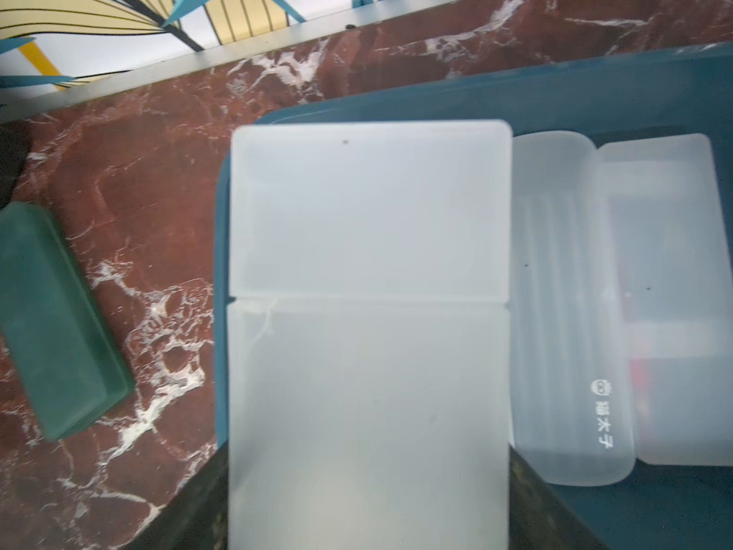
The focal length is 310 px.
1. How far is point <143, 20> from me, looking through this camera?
Roughly 0.284 m.
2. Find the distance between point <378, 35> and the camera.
Roughly 0.274 m.
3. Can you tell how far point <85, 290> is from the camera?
Roughly 0.284 m.
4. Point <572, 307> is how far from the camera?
Roughly 0.198 m.
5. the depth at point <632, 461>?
Roughly 0.189 m.
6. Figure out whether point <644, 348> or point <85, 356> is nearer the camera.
Point <644, 348>.
